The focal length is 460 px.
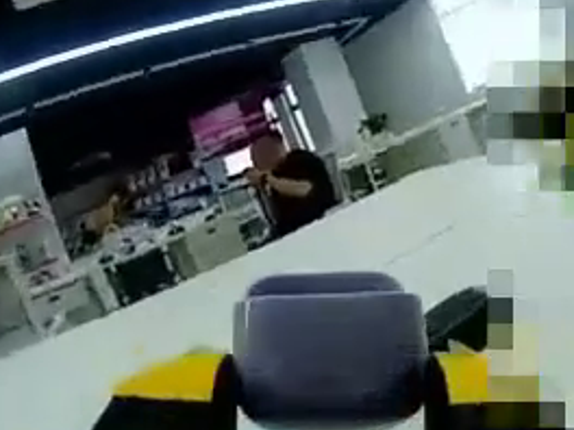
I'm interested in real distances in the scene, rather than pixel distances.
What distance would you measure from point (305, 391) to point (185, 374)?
0.03 meters

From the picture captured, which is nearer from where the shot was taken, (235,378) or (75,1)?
(235,378)

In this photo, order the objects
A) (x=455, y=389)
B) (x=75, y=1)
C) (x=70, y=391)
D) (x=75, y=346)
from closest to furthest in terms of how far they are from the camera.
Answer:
(x=455, y=389)
(x=70, y=391)
(x=75, y=346)
(x=75, y=1)

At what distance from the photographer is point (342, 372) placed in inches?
4.19

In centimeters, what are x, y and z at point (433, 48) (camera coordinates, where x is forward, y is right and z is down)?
(496.1, 173.4, -194.1)

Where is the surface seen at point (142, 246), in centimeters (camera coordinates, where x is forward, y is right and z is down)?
(319.3, -103.9, 24.9)

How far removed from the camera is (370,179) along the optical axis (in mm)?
4248

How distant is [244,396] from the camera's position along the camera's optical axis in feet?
0.34

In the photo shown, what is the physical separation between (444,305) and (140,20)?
3837 mm

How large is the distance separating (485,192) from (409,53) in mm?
4918

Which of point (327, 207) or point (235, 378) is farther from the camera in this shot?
point (327, 207)

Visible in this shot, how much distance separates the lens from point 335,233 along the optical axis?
0.98 m

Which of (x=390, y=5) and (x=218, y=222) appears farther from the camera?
(x=390, y=5)

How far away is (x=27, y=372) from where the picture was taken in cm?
72.7

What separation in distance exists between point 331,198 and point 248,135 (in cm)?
91.0

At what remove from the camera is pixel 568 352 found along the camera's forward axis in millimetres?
247

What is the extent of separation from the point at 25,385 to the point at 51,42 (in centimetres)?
335.0

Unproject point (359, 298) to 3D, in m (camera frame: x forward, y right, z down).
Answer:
(0.111, 0.018, 0.021)

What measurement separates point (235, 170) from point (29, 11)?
1961mm

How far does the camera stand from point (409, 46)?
5.13 metres

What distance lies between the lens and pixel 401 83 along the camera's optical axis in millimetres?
5342

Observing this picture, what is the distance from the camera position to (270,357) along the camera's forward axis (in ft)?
0.35

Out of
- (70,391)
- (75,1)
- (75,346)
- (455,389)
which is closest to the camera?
(455,389)
